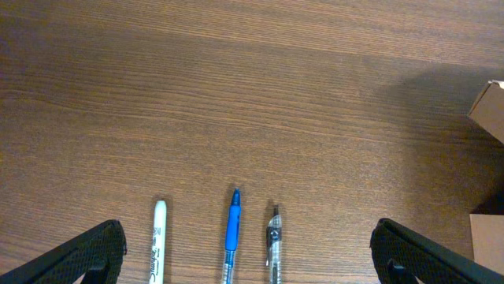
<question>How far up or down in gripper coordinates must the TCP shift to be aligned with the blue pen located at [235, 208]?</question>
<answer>down: 0.093 m</answer>
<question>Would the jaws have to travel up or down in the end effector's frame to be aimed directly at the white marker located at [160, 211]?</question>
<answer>down</answer>
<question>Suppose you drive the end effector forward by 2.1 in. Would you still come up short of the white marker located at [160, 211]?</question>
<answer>yes</answer>
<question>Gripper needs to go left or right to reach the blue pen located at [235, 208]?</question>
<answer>left</answer>
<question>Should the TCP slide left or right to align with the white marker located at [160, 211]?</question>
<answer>left</answer>
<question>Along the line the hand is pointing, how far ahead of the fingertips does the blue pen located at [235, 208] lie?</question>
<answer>approx. 0.122 m</answer>
